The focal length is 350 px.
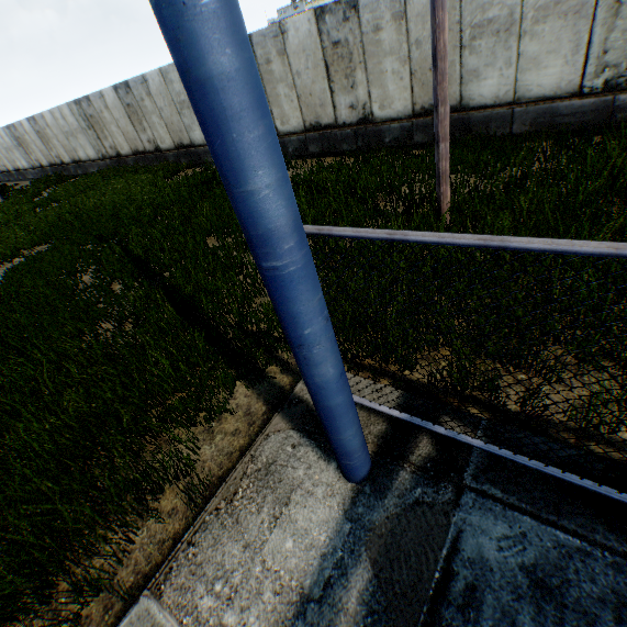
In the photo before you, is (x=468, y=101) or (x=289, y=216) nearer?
(x=289, y=216)

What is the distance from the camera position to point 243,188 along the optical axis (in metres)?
1.52

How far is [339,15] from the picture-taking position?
8983 mm

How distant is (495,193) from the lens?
6599mm

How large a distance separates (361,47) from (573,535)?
10.9 m

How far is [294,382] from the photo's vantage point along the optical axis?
4561 millimetres

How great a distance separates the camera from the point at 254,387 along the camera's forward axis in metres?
4.68

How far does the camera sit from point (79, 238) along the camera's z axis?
1077 centimetres

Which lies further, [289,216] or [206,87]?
[289,216]

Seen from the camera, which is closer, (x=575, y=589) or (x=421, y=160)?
(x=575, y=589)

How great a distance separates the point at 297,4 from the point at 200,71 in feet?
300

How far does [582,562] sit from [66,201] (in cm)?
2093

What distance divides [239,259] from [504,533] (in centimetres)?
592

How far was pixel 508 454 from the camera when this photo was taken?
9.58 ft

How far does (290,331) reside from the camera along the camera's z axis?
6.77 feet

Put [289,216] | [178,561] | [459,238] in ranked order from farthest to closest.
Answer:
[178,561] > [459,238] > [289,216]

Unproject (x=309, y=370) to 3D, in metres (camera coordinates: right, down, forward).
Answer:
(-0.03, 0.37, 2.27)

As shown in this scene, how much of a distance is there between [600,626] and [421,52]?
34.5 feet

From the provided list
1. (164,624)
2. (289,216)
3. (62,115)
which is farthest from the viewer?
(62,115)

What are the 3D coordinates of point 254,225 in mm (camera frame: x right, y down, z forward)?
(-279, -412, 1635)

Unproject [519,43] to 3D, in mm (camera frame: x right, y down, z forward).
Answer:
(4421, -5801, 7569)

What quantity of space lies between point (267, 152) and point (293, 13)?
92122mm

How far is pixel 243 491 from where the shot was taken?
3.42m
